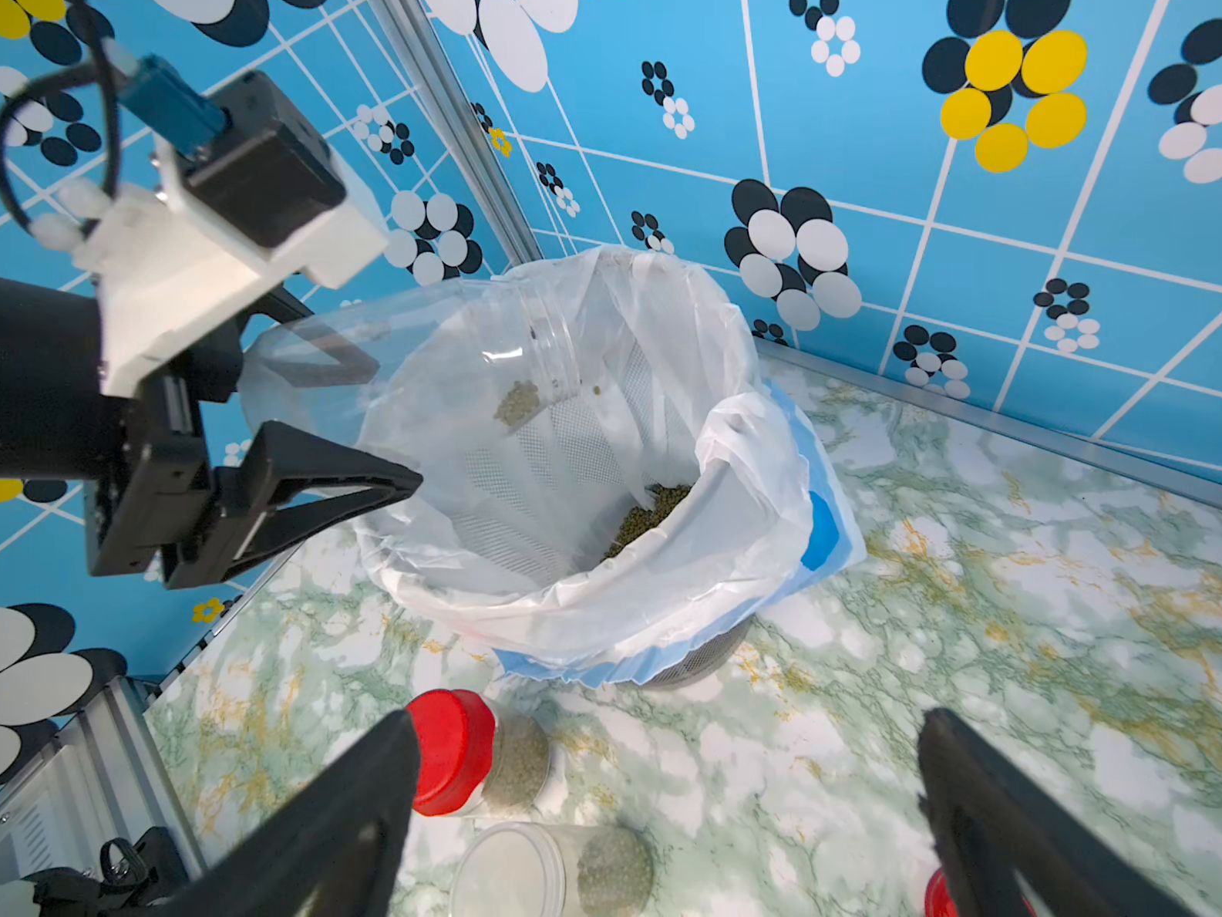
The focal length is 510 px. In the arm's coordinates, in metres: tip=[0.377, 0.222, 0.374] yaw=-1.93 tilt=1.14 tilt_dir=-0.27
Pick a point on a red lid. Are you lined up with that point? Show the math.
Red lid: pixel (453, 719)
Going straight down, the gripper lands at: (759, 843)
Error right in the image ≈ -0.191 m
Error up in the image ≈ 0.059 m
Image right, in the arm's axes = (cos(yaw), sin(yaw)) = (cos(-1.93), sin(-1.93)) = (-0.352, -0.936)
Image up, in the arm's axes = (-sin(yaw), cos(yaw)) = (0.936, -0.352)
Move = error right × image right + error up × image up = -0.191 × (-0.352, -0.936) + 0.059 × (0.936, -0.352) = (0.122, 0.158) m
Target = tip + move = (0.377, 0.222) + (0.122, 0.158) = (0.499, 0.380) m
Distance to move = √(0.122² + 0.158²) = 0.200 m
Lined up (within 0.02 m)? 0.200 ≥ 0.02, so no
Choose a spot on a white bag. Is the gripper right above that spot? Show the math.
White bag: pixel (638, 359)
Going straight down, the gripper lands at: (759, 843)
Error right in the image ≈ -0.049 m
Error up in the image ≈ 0.276 m
Image right, in the arm's axes = (cos(yaw), sin(yaw)) = (cos(-1.93), sin(-1.93)) = (-0.352, -0.936)
Image up, in the arm's axes = (-sin(yaw), cos(yaw)) = (0.936, -0.352)
Move = error right × image right + error up × image up = -0.049 × (-0.352, -0.936) + 0.276 × (0.936, -0.352) = (0.276, -0.051) m
Target = tip + move = (0.377, 0.222) + (0.276, -0.051) = (0.653, 0.171) m
Distance to move = √(0.276² + (-0.051)²) = 0.281 m
Lined up (within 0.02 m)? 0.281 ≥ 0.02, so no
